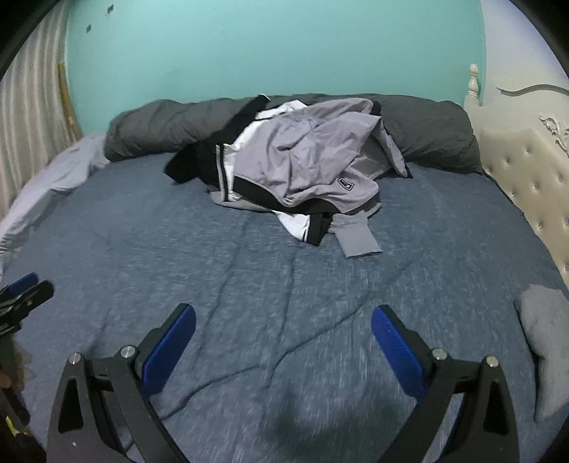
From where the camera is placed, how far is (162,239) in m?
0.43

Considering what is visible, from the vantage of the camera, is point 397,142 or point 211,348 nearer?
point 211,348

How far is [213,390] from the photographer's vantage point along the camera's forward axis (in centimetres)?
23.3

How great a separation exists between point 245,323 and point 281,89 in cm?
104.8

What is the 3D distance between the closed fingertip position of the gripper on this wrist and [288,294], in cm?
21.8

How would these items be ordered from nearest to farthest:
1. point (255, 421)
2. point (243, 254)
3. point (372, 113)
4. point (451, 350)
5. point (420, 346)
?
point (420, 346), point (255, 421), point (451, 350), point (243, 254), point (372, 113)

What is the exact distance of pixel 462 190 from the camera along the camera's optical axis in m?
0.57

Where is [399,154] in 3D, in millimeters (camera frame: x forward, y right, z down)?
(629, 394, -303)

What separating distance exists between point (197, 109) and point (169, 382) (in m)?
1.00

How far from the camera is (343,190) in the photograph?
511 millimetres

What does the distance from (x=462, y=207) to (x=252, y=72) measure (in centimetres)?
107.5

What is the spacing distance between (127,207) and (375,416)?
766 mm

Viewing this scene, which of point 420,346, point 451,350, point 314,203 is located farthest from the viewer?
point 314,203

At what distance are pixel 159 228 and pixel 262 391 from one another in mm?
419

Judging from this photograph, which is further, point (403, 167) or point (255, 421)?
point (403, 167)

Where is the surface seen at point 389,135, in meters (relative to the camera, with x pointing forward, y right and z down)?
(0.682, 0.395, -0.402)

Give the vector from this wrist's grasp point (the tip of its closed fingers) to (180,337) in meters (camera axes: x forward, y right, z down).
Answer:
(-0.038, -0.051, 0.009)

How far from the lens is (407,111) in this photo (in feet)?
2.15

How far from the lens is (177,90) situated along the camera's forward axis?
3.030 feet

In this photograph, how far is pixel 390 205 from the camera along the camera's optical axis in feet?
1.71

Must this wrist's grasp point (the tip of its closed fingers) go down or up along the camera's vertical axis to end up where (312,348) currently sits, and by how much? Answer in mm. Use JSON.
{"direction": "down", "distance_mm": 109}

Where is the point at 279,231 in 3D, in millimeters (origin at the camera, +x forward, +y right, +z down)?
(454, -9, -24)

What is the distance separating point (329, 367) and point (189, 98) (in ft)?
4.39

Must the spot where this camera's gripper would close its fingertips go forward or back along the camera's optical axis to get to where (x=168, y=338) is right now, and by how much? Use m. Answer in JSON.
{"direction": "back", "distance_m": 0.050}

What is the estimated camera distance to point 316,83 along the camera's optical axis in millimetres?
842

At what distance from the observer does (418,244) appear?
0.41 meters

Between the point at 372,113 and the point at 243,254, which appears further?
the point at 372,113
